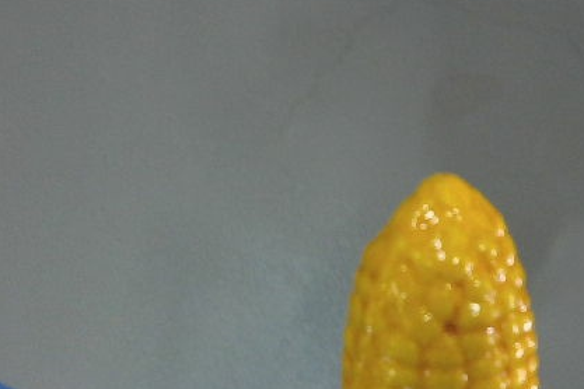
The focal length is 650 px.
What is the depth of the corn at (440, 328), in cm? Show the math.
Actual size ≈ 4.4 cm
Edge pixels: (345, 328), (534, 328)
Apparent size = 534 - 345 = 189 px
Distance from the camera = focal length × actual size / apparent size = 650 × 4.4 / 189 = 15.1 cm
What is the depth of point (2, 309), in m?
0.25
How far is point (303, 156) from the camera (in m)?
0.22
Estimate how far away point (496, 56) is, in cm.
20.1
